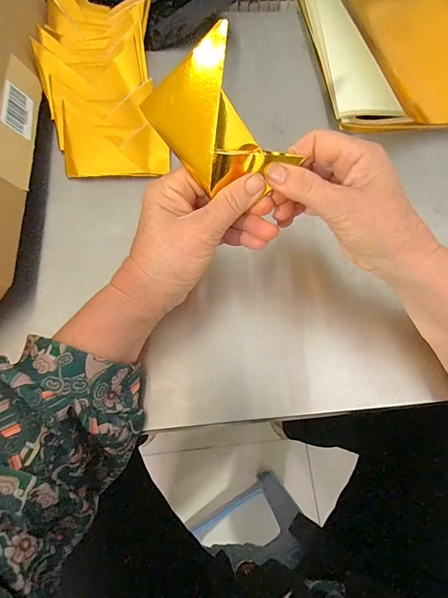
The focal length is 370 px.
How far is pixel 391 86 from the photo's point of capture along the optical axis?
0.376 metres

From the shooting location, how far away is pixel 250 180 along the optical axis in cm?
26.3

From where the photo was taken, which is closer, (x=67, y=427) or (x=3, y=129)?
(x=67, y=427)

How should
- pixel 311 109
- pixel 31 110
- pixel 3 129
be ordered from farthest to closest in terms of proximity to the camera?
1. pixel 311 109
2. pixel 31 110
3. pixel 3 129

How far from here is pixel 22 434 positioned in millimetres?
225

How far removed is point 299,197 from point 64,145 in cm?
25.4

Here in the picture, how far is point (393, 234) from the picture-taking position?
249 mm

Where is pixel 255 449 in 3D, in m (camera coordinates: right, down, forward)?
(0.082, 0.392, 0.972)

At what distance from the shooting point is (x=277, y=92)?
1.419ft

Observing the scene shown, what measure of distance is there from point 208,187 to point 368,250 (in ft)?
0.398

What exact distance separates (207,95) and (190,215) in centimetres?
7.5

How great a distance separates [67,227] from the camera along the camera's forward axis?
35.9 centimetres

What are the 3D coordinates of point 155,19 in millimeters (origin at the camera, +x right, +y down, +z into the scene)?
(-84, -339, 453)

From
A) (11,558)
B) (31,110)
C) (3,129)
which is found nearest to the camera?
(11,558)

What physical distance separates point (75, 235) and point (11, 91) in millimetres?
142

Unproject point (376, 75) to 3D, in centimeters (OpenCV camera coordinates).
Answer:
(15.7, -23.0, 38.4)

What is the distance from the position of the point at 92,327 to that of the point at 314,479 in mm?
887

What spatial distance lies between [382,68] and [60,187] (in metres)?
0.352

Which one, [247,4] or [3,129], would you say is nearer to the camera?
[3,129]

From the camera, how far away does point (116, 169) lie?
370mm

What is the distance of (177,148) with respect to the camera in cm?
25.8

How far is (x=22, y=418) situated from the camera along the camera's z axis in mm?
226

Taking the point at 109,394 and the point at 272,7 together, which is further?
the point at 272,7
